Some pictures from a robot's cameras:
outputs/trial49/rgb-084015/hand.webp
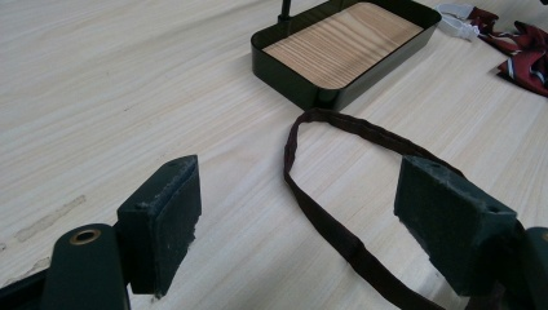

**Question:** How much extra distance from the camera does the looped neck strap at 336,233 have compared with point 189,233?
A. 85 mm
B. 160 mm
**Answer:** A

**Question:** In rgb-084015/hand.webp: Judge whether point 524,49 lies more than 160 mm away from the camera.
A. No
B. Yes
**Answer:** B

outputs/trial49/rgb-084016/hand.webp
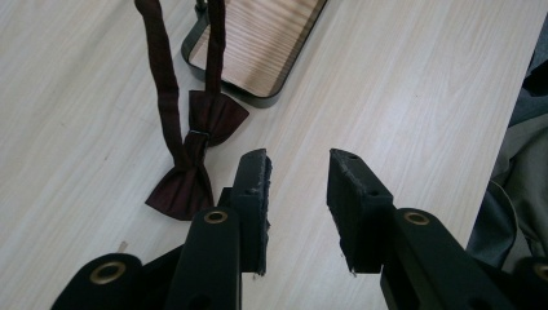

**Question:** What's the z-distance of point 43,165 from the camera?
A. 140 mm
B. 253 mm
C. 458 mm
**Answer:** B

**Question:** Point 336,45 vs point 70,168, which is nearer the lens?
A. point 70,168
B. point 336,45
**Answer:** A

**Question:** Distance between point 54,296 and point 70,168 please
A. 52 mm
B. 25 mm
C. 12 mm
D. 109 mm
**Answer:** D

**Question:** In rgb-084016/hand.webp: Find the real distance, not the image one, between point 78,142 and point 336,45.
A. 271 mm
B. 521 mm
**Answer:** A

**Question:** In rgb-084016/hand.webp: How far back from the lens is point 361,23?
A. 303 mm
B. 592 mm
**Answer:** A

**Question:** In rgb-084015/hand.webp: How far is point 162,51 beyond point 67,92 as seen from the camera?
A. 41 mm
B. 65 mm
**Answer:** A

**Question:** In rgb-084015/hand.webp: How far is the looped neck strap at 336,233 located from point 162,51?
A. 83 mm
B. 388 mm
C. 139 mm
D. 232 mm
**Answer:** D

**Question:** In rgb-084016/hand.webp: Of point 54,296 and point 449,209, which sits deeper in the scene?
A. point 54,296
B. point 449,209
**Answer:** B

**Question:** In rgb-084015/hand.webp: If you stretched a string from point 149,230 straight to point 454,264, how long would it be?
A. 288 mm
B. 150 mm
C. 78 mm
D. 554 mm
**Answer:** C

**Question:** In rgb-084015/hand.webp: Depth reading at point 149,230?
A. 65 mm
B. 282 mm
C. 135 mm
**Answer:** A

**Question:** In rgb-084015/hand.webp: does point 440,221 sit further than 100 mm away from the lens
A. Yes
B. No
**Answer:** B

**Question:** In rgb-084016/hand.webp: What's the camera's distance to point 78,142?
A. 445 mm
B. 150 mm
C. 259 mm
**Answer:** C

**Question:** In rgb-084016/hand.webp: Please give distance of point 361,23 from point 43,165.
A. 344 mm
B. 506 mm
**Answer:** A

